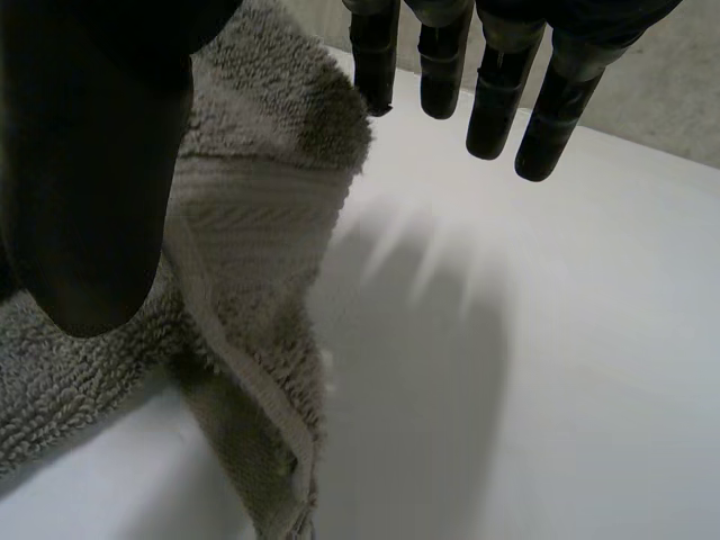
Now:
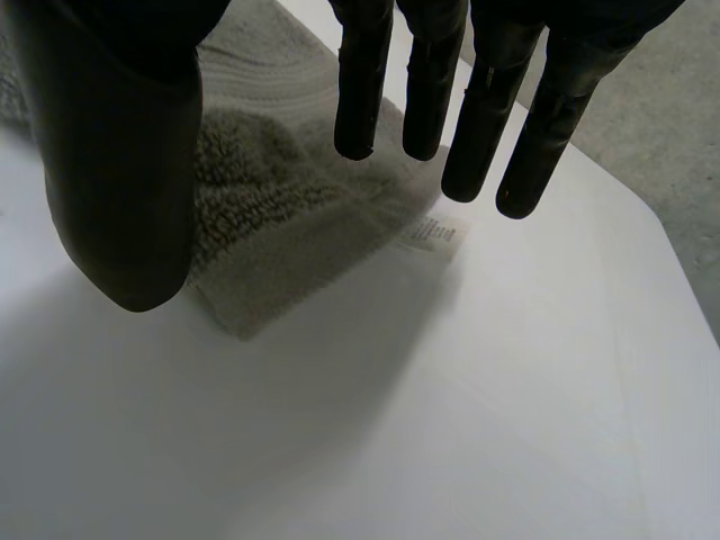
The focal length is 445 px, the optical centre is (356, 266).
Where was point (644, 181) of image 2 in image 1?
out of view
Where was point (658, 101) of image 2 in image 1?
out of view
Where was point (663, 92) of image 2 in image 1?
out of view
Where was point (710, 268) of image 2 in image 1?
out of view
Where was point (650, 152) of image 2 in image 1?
out of view
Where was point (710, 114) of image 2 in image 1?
out of view
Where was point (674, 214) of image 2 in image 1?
out of view
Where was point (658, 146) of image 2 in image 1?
out of view
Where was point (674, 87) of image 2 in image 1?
out of view
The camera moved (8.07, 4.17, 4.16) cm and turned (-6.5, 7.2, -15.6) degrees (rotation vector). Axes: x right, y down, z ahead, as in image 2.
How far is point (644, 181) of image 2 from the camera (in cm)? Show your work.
Same point in image 1: out of view, so can't triangulate
Depth ~ 58.4 cm
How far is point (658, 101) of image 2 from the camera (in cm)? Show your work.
Same point in image 1: out of view, so can't triangulate
Depth ~ 53.6 cm
